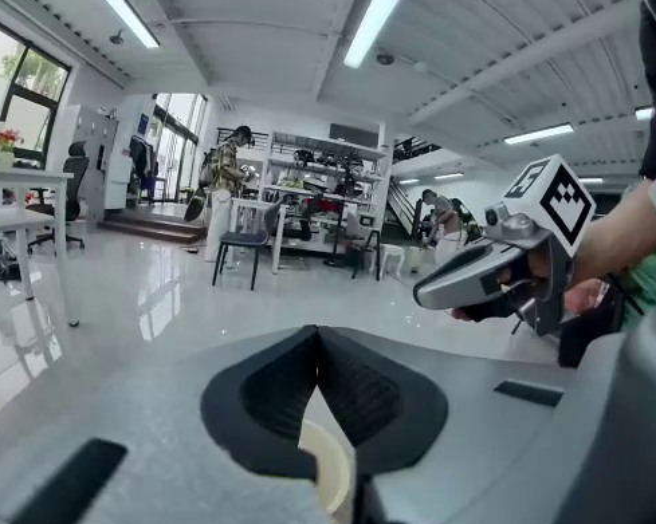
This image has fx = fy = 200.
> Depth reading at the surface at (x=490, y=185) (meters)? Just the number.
4.4
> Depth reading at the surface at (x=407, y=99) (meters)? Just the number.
2.7
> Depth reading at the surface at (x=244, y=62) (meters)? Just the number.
2.0
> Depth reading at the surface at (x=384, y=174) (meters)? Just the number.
3.4
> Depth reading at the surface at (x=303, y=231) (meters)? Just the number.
2.5
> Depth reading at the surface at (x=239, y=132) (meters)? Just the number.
1.8
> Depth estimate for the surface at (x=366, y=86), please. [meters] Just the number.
2.5
